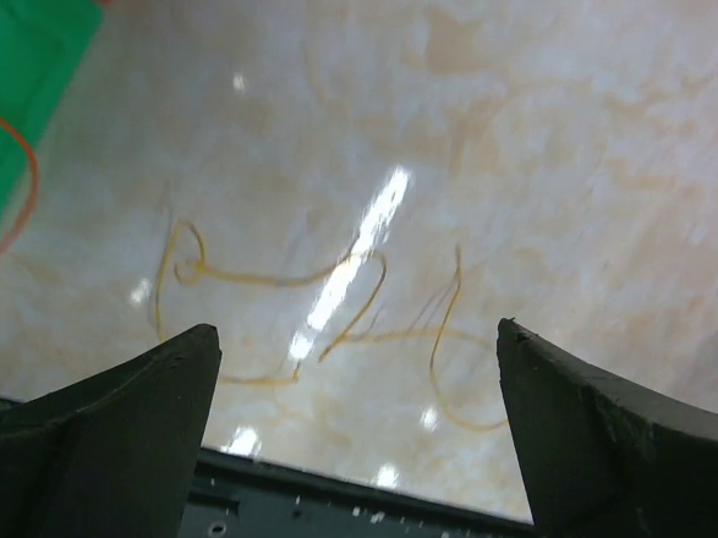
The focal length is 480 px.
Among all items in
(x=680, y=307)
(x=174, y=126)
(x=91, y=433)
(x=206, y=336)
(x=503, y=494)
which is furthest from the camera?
(x=503, y=494)

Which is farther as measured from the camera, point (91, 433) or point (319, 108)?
point (319, 108)

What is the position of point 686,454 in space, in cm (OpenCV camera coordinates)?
(4.3, 2.4, 6.2)

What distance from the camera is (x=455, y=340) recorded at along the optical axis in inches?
11.26

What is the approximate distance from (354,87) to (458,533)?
32.4cm

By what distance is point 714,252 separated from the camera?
324mm

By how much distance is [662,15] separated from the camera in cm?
24.4

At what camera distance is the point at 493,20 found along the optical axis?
220 mm

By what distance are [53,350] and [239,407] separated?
0.095m

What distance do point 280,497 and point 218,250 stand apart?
0.165 metres

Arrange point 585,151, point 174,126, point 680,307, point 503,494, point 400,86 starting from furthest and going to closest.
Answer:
point 503,494
point 680,307
point 585,151
point 400,86
point 174,126

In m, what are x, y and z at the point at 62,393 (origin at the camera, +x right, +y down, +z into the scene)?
(-0.056, 0.024, 0.089)

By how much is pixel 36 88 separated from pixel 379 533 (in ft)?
1.063

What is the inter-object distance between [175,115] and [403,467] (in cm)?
25.1

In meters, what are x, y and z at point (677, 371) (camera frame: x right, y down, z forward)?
(0.242, 0.078, 0.362)

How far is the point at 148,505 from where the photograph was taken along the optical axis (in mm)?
99

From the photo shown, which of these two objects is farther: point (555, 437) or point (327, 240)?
point (327, 240)

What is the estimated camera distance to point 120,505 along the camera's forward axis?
8.7 cm

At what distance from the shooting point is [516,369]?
5.08 inches

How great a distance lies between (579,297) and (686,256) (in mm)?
84

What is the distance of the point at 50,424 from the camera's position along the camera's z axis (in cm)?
7.1

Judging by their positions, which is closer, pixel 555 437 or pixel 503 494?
pixel 555 437

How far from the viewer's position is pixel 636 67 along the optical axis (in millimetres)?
252
